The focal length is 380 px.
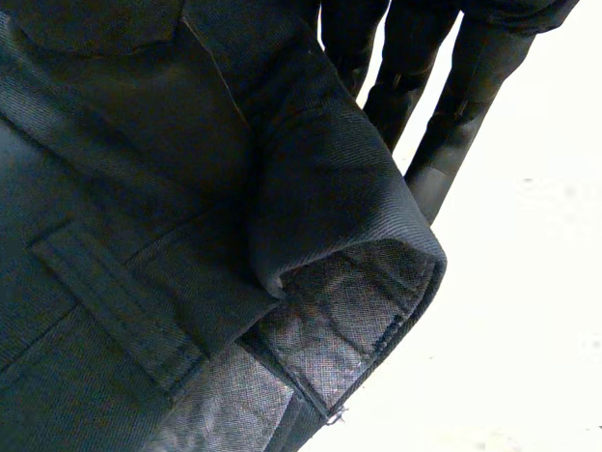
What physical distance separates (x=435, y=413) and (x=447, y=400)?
3.4cm

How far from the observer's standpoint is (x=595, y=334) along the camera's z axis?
24.06 inches

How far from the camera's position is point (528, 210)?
25.02 inches

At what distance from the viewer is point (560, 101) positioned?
0.617 metres

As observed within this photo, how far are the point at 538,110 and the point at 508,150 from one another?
7.7 cm

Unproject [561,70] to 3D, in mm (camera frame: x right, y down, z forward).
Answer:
(425, -252, 615)

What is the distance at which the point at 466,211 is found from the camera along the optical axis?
0.665 meters

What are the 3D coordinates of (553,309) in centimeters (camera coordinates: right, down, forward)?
(41.7, 13.8, 62.8)

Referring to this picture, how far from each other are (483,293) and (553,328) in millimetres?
118

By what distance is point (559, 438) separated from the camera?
63.1 centimetres

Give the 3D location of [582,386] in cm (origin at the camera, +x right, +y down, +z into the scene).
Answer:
(45.6, 26.1, 61.9)

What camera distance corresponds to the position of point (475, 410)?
2.193 ft

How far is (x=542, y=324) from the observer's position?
2.079 ft

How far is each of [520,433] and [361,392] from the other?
10.74 inches

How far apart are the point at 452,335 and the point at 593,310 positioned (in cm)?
21.9

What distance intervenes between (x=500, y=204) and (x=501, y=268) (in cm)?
10.9

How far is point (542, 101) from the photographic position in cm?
62.5

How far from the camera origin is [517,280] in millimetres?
643
